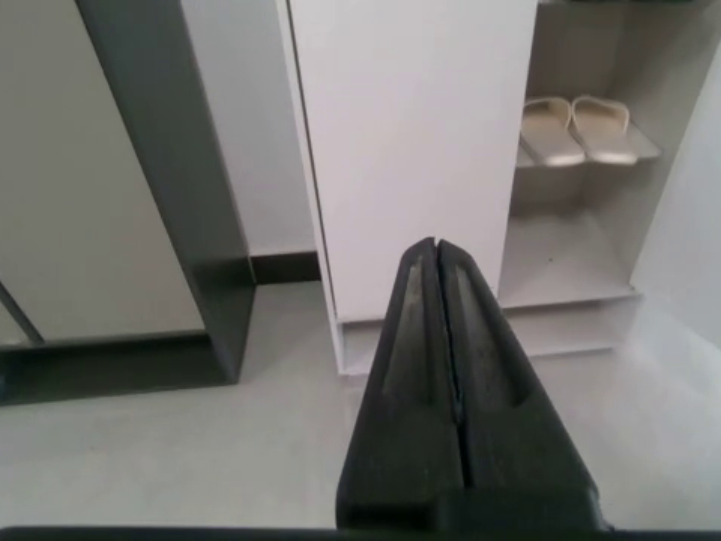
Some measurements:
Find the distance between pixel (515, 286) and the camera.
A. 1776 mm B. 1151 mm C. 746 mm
C.
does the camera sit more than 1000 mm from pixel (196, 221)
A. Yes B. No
B.
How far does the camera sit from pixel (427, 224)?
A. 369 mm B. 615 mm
B.
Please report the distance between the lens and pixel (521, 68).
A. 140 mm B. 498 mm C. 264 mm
B.
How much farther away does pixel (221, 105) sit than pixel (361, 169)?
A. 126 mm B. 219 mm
B.
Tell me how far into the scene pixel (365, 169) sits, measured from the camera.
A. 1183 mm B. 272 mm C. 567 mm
C.
